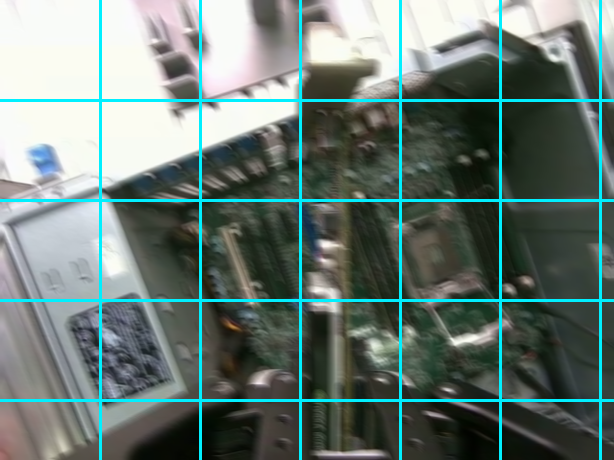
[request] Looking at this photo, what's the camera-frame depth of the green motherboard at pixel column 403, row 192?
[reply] around 40.0cm
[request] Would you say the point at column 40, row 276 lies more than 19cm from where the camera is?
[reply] yes
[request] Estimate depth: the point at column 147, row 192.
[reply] around 28.5cm
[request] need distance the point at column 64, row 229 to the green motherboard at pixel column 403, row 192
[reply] around 30.7cm
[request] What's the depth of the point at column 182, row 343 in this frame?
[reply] around 28.2cm
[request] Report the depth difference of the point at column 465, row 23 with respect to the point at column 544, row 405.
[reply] around -15.1cm
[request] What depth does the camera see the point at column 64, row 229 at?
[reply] around 24.7cm
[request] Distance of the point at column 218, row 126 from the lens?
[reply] around 24.6cm
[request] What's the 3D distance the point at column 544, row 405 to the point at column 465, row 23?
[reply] around 40.4cm
